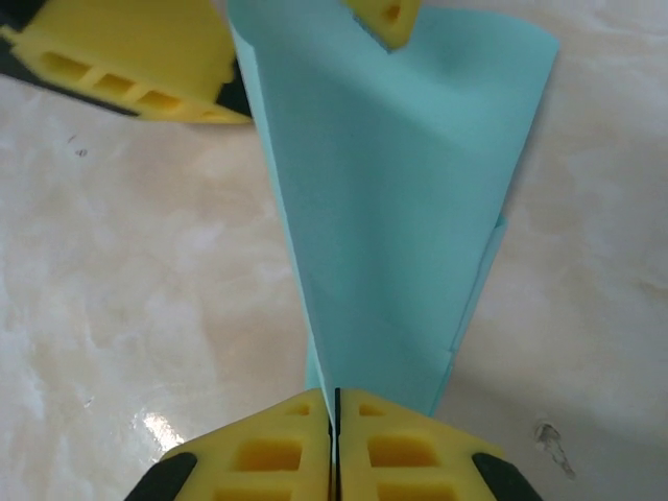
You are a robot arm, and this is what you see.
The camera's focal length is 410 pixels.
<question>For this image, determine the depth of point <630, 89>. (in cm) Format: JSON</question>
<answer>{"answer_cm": 11.8}</answer>
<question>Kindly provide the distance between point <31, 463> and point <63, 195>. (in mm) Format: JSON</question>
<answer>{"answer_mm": 90}</answer>
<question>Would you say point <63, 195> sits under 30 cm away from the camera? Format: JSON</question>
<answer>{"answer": true}</answer>
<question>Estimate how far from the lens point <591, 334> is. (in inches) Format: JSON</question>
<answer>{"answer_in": 3.9}</answer>
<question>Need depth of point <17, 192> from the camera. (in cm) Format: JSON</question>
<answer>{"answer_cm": 15.8}</answer>
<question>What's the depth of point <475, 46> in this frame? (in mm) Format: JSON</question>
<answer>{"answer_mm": 131}</answer>
